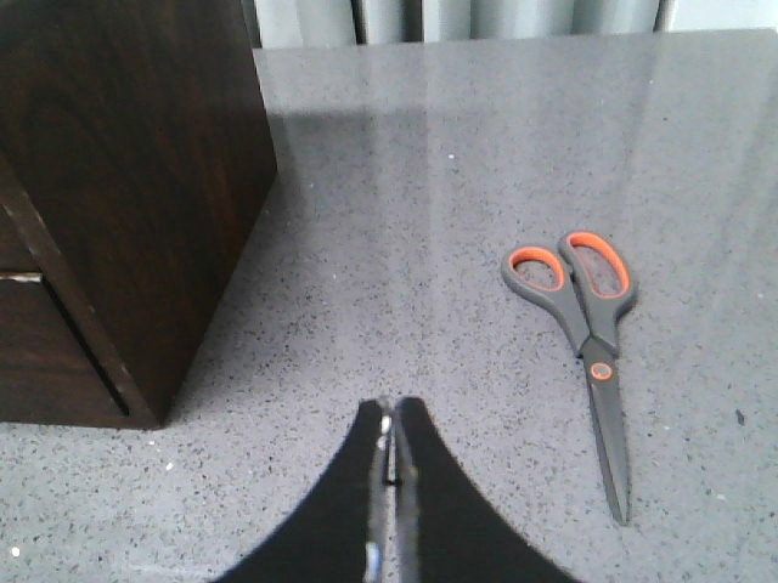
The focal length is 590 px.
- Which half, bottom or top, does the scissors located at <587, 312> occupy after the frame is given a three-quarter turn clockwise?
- top
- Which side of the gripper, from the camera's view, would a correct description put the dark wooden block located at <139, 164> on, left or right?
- left
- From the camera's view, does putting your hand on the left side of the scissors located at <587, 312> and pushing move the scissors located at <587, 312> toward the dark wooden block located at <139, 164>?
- no
